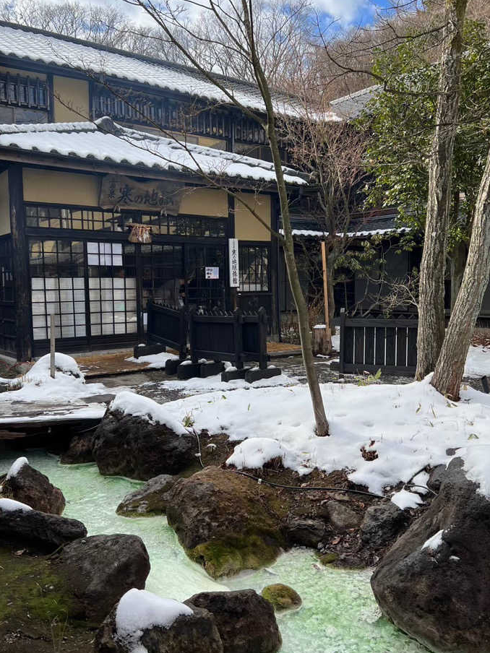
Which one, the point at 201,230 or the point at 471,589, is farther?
the point at 201,230

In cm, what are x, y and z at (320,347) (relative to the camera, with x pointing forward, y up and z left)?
(1247, -49, -174)

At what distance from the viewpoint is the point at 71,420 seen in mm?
6443

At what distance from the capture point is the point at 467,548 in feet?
10.7

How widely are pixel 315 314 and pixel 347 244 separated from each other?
2358mm

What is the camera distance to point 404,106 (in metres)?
9.22

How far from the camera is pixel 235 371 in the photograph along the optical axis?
9.20 m

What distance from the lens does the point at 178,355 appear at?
38.1 feet

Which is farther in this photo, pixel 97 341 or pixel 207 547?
pixel 97 341

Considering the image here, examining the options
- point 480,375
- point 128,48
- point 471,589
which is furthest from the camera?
point 128,48

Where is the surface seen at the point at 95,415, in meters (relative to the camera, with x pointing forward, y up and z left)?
(6.58, -1.09, 1.83)

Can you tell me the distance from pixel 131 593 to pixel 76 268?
9.82 metres

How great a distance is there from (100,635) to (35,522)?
1488 millimetres

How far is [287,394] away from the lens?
665 centimetres

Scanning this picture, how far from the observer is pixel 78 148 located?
10.7m

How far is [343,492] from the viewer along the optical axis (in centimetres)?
479

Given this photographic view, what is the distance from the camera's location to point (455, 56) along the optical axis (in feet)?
19.2

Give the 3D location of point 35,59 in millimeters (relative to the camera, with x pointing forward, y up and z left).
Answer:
(12329, 6174, 4836)

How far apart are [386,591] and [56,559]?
213cm

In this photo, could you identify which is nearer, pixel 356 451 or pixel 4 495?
pixel 4 495

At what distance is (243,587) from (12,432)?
3.61 metres

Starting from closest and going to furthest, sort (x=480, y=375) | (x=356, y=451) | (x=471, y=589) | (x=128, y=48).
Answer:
(x=471, y=589)
(x=356, y=451)
(x=480, y=375)
(x=128, y=48)

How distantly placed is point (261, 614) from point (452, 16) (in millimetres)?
6067
